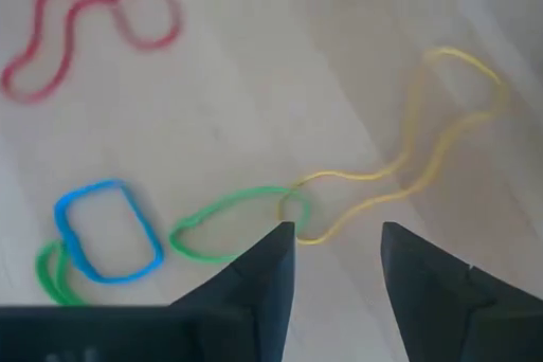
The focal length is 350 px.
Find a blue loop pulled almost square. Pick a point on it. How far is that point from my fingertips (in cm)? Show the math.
Where the fingertips would meet: pixel (337, 247), depth ≈ 10.9 cm
Blue loop pulled almost square: pixel (113, 183), depth ≈ 19.4 cm
Forward = object depth - fingertip depth = 19.4 - 10.9 = 8.5 cm
Right of the fingertips ≈ -11.8 cm
Down from the fingertips ≈ -2.2 cm
Total distance = √(forward² + right² + down²) = √(8.5² + (-11.8)² + (-2.2)²) = 14.7 cm
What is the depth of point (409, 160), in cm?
18.4
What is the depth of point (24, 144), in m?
0.20
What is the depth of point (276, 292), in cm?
8.2
